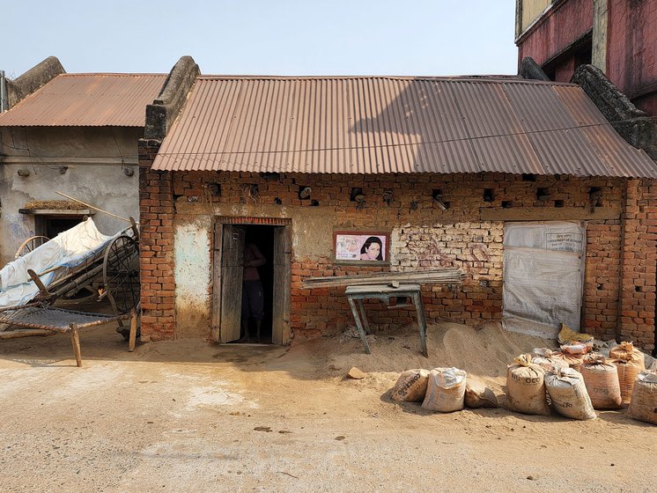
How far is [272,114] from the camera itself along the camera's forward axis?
342 inches

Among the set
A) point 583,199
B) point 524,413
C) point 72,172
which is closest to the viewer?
point 524,413

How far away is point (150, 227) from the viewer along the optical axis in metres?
7.52

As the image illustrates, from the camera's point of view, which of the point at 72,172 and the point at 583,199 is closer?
the point at 583,199

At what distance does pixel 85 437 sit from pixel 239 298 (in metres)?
3.99

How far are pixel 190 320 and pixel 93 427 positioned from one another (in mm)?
3139

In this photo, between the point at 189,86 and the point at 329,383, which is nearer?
the point at 329,383

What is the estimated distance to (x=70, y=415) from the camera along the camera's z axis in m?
4.90

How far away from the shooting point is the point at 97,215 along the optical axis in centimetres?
1262

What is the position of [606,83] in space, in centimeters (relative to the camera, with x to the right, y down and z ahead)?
(509, -299, 873)

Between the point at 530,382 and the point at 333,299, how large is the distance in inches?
132

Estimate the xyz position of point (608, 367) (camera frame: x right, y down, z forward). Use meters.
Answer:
(3.16, 1.37, 5.38)

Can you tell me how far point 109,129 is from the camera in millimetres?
12430

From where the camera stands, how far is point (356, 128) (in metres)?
8.27

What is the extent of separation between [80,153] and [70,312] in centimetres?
636

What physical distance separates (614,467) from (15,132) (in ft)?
47.4

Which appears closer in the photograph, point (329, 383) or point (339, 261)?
point (329, 383)

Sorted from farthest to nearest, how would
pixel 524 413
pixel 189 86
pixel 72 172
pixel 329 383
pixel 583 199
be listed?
pixel 72 172 → pixel 189 86 → pixel 583 199 → pixel 329 383 → pixel 524 413

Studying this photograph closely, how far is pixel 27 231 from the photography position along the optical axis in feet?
41.4

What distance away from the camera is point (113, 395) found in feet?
18.2

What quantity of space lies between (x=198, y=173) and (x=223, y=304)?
215 centimetres

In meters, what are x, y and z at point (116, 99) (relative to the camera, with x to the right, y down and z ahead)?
(-5.94, -4.14, 13.36)

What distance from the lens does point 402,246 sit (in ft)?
25.0
